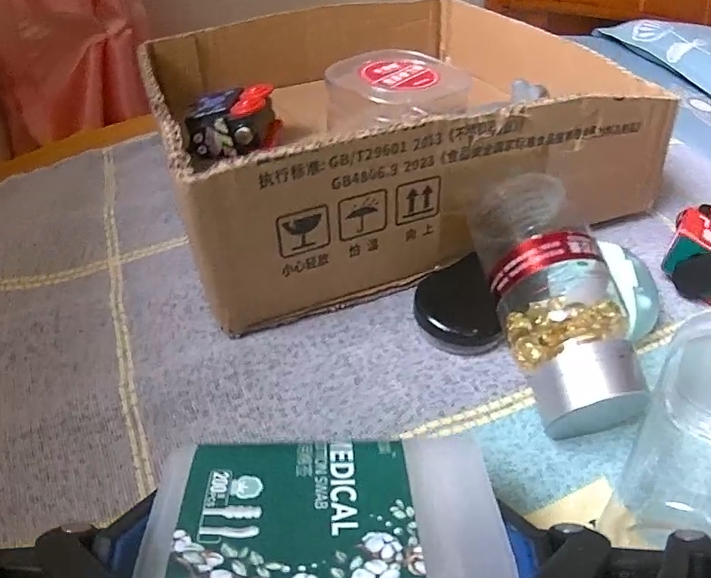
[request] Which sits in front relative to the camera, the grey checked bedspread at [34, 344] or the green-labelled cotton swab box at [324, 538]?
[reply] The green-labelled cotton swab box.
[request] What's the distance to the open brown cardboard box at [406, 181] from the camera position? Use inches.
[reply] About 8.3 inches.
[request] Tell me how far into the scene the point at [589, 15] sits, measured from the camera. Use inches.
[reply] About 39.2 inches.
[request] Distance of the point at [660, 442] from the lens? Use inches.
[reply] About 6.9 inches.
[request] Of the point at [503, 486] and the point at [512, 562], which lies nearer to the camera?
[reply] The point at [512, 562].
